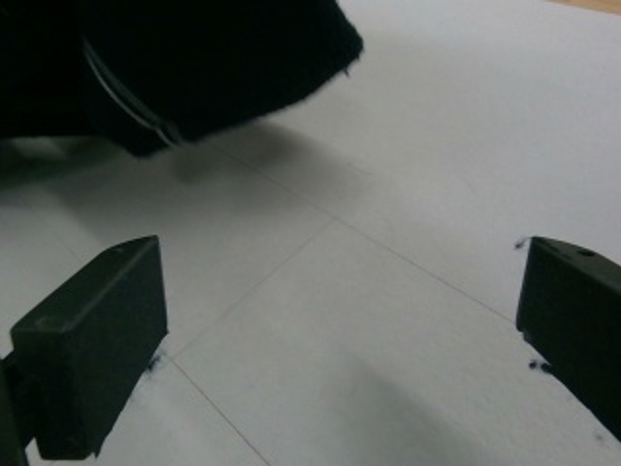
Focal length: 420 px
Work out how far the spot at pixel (447, 119) is from the camera's viewpoint. Report lengths in cm. A rough figure will do. 25
I want to know how far the spot at pixel (317, 189) is from the camera. Report lengths in cm. A rough figure will do. 21
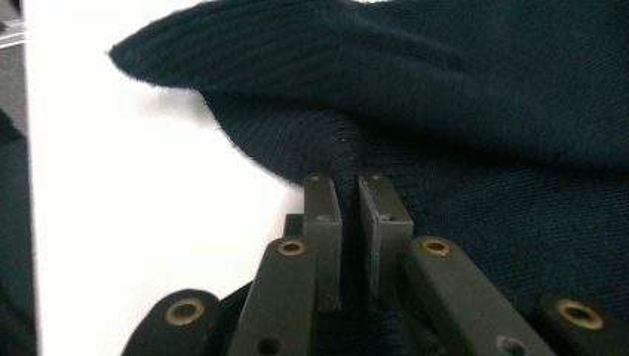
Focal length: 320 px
Work out how far the spot at pixel (135, 109) is from the camera's viewpoint. Report lengths in cm. A rough figure will do. 11
I want to know how far the spot at pixel (101, 91) is from the camera. Report lengths in cm. A rough figure will do. 12
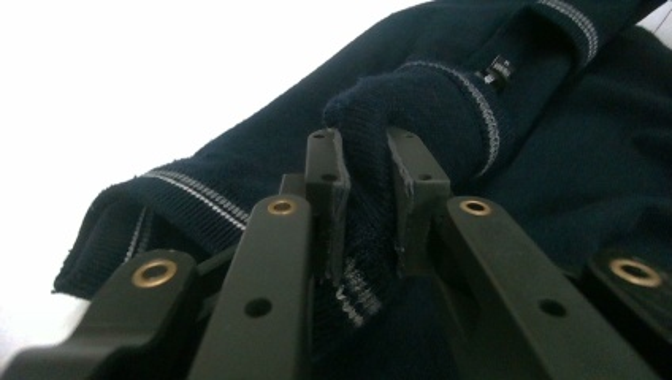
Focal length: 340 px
Work out how far the spot at pixel (122, 116) is from the camera's viewpoint. Report lengths in cm. A rough figure will do. 23
I want to know how far the spot at pixel (446, 200) is from the camera. Report lengths in cm. A rough figure will do. 9
